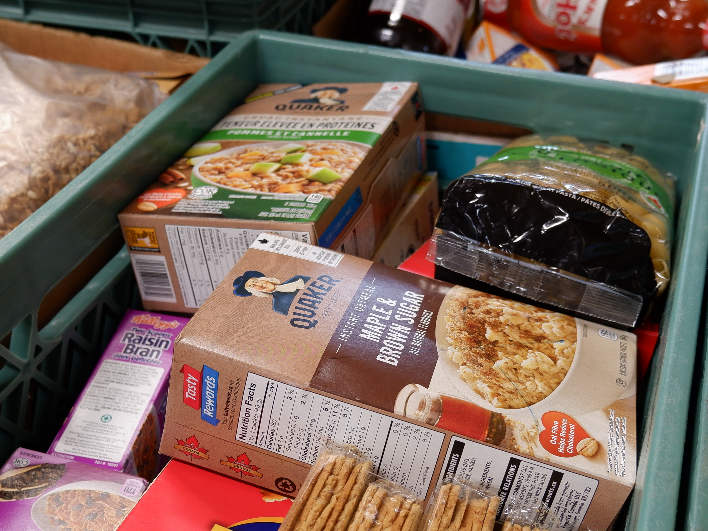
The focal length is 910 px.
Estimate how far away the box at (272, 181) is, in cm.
54.6
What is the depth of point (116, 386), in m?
0.499
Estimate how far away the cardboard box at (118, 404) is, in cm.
51.8
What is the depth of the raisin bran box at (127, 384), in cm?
51.8
